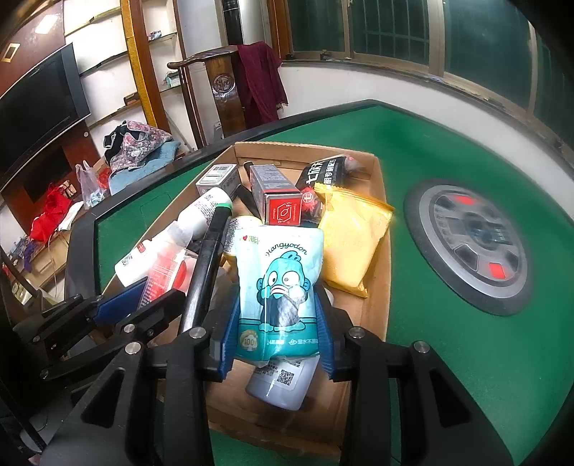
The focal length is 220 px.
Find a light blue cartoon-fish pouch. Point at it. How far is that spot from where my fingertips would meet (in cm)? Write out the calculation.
Where the fingertips would meet: pixel (278, 298), depth ~ 12.9 cm
Light blue cartoon-fish pouch: pixel (280, 261), depth ~ 11.1 cm
Forward = object depth - fingertip depth = 11.1 - 12.9 = -1.8 cm
Right of the fingertips ~ 0.1 cm
Down from the fingertips ~ -2.5 cm
Total distance = sqrt(forward**2 + right**2 + down**2) = sqrt((-1.8)**2 + 0.1**2 + (-2.5)**2) = 3.1 cm
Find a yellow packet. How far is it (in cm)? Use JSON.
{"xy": [353, 224], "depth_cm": 15.8}
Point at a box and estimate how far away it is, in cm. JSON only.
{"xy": [278, 198], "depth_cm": 15.2}
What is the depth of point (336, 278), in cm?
14.9
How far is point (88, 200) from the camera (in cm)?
105.7
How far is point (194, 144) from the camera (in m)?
1.73
